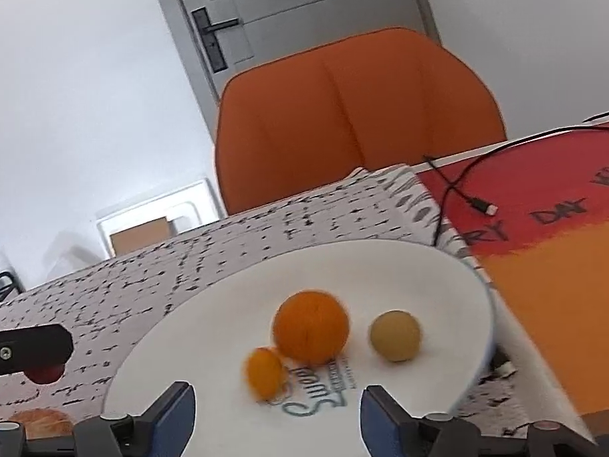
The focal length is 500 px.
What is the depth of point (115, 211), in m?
1.82
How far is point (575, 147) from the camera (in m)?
0.45
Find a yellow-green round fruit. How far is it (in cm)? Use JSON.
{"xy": [394, 335], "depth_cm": 24.9}
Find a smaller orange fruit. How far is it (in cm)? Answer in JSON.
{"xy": [264, 368], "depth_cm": 26.3}
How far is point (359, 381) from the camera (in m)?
0.25
